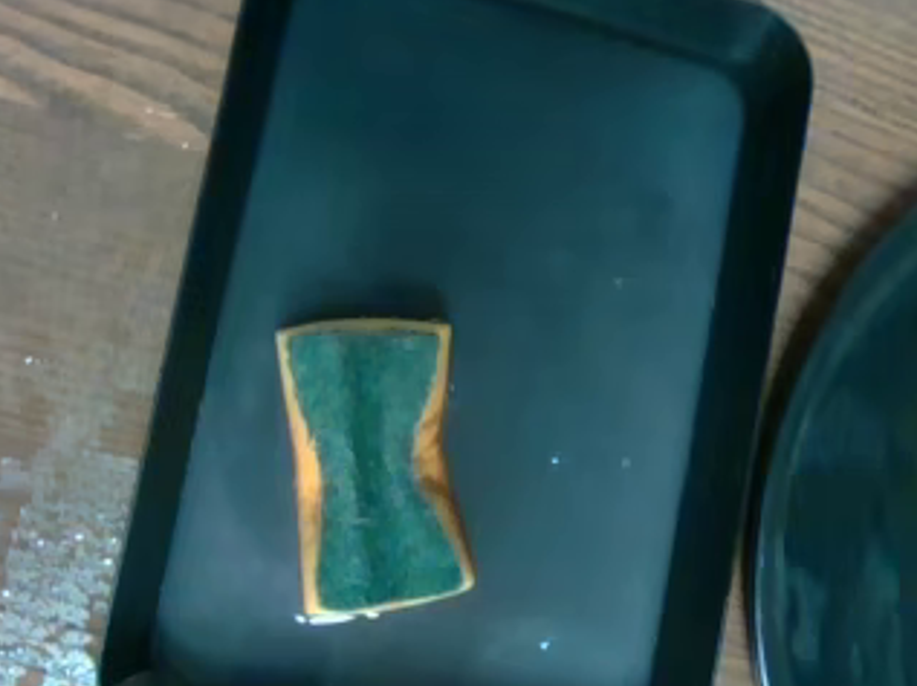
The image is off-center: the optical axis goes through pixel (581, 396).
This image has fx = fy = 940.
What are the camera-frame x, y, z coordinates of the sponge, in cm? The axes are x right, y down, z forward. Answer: (-6.2, 5.2, 29.3)
